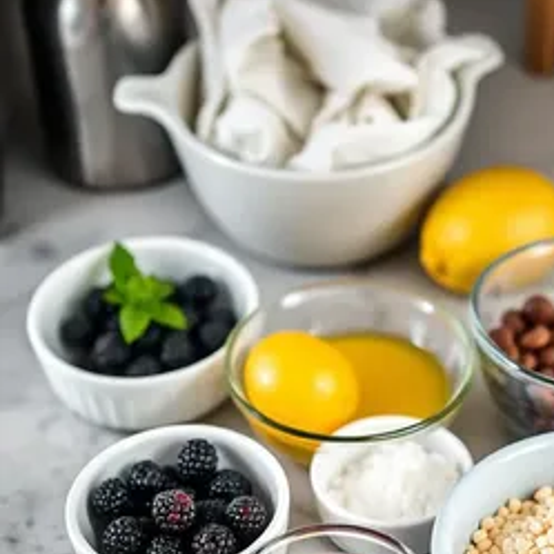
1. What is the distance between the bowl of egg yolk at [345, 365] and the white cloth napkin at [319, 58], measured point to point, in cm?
15.1 centimetres
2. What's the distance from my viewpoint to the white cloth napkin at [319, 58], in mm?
946 millimetres
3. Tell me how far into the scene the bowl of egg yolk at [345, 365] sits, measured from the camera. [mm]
881 millimetres
